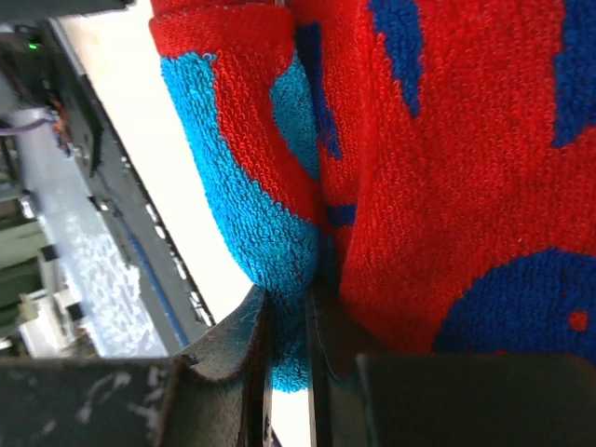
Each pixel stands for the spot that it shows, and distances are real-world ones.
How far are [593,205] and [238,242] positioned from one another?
0.086 metres

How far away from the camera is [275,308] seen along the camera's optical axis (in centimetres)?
12.1

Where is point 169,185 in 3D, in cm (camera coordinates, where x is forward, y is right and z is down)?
(25.7, -8.1, -2.4)

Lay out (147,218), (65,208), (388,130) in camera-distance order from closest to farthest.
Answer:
1. (388,130)
2. (147,218)
3. (65,208)

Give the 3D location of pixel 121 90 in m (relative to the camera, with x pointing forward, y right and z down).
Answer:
(0.270, -0.118, -0.089)

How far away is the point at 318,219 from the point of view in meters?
0.123

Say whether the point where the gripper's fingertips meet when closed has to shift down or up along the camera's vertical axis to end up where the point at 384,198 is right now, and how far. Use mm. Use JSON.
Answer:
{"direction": "up", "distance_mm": 27}

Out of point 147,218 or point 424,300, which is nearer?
point 424,300

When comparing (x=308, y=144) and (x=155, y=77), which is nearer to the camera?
(x=308, y=144)

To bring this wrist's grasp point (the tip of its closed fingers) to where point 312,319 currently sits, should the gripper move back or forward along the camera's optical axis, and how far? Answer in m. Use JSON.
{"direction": "back", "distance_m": 0.047}

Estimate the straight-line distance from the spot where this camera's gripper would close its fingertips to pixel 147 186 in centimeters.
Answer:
18.3

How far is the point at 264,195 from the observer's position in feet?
0.369

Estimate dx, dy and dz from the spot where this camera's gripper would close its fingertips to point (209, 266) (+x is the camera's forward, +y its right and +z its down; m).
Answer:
(0.101, -0.053, 0.005)

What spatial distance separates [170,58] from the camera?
0.102 meters

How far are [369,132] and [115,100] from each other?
0.805ft

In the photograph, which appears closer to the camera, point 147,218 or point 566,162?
point 566,162

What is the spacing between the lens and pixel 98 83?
0.984 feet

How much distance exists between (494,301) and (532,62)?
5.1 centimetres

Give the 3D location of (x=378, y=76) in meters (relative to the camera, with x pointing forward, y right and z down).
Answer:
(0.090, 0.018, -0.033)

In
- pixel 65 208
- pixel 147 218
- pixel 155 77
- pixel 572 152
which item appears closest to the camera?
pixel 572 152

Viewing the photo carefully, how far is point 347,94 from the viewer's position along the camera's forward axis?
0.107 m

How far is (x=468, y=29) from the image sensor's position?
0.076m

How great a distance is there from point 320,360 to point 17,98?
0.252 feet

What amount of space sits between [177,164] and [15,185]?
67.3cm

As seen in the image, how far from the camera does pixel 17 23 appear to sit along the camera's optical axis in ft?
0.432

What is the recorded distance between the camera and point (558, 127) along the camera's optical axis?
0.072 metres

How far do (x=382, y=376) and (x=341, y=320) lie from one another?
0.064 meters
